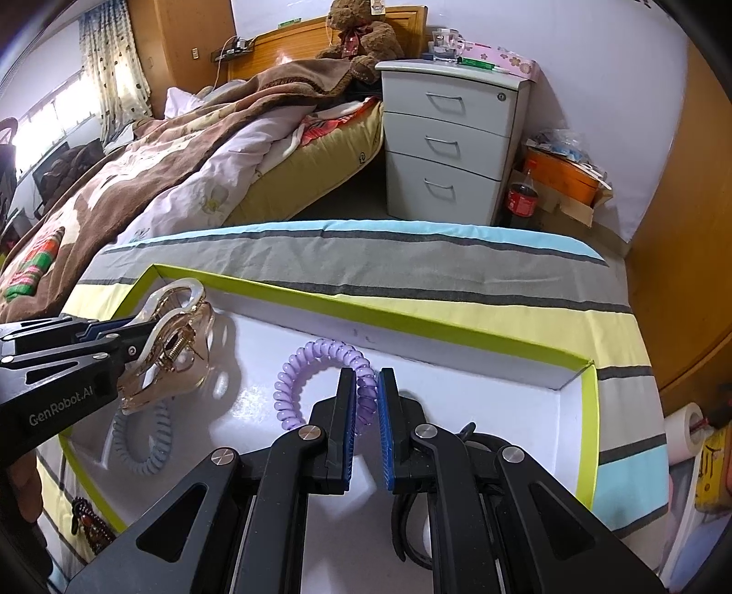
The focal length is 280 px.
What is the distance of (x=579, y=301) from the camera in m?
0.16

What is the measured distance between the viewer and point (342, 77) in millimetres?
703

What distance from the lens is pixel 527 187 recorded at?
73.4 cm

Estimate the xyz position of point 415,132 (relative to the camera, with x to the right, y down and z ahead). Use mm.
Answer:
(151, -514, 704)

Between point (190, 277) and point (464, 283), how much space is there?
6.86 inches

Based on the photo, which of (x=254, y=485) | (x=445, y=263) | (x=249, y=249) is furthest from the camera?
(x=249, y=249)

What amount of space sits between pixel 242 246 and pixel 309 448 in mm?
180

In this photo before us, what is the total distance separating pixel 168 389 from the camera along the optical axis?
0.11 metres

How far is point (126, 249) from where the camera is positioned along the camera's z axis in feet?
0.78

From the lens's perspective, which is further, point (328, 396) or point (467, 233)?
point (467, 233)

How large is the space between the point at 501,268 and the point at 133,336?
0.736 feet

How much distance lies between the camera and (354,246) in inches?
7.68

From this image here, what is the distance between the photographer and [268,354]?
148mm

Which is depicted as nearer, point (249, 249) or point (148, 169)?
point (249, 249)

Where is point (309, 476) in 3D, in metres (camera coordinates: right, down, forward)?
(-0.014, 0.045, 0.064)

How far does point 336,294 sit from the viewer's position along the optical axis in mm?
174

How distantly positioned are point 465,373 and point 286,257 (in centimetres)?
14.1
